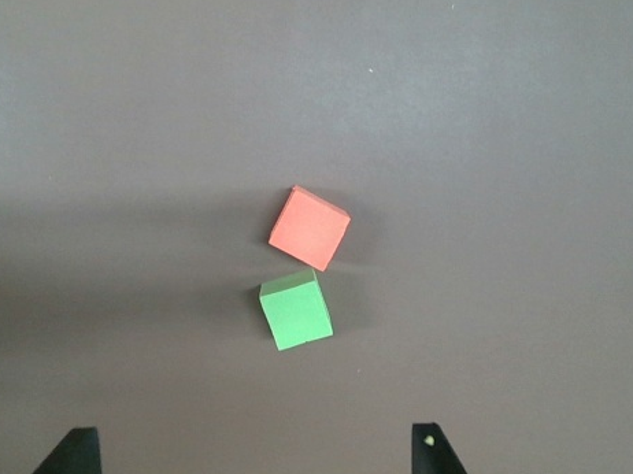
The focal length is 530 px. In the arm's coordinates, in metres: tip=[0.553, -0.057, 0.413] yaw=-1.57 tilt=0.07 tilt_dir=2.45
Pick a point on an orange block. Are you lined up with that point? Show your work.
Orange block: pixel (308, 230)
Spot straight below the gripper: (293, 238)
Offset right in the image ≈ 0.015 m
Offset up in the image ≈ 0.007 m
Image right, in the arm's axes = (cos(yaw), sin(yaw)) = (cos(-1.57), sin(-1.57)) = (0.001, -1.000)
Image up, in the arm's axes = (-sin(yaw), cos(yaw)) = (1.000, 0.001)
Move = offset right · image right + offset up · image up = 0.015 · (0.001, -1.000) + 0.007 · (1.000, 0.001) = (0.007, -0.015) m
Goal = tip + move = (0.553, -0.057) + (0.007, -0.015) = (0.560, -0.072) m
Length of the move = √(0.007² + (-0.015)²) = 0.017 m
Lined up (within 0.02 m)? 0.017 < 0.02, so yes
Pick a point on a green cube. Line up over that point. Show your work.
Green cube: pixel (293, 304)
Spot straight below the gripper: (293, 238)
Offset right in the image ≈ -0.001 m
Offset up in the image ≈ -0.067 m
Image right, in the arm's axes = (cos(yaw), sin(yaw)) = (cos(-1.57), sin(-1.57)) = (0.001, -1.000)
Image up, in the arm's axes = (-sin(yaw), cos(yaw)) = (1.000, 0.001)
Move = offset right · image right + offset up · image up = -0.001 · (0.001, -1.000) + (-0.067) · (1.000, 0.001) = (-0.067, 0.001) m
Goal = tip + move = (0.553, -0.057) + (-0.067, 0.001) = (0.486, -0.056) m
Length of the move = √((-0.067)² + 0.001²) = 0.067 m
Lined up already (within 0.02 m)? 0.067 ≥ 0.02, so no
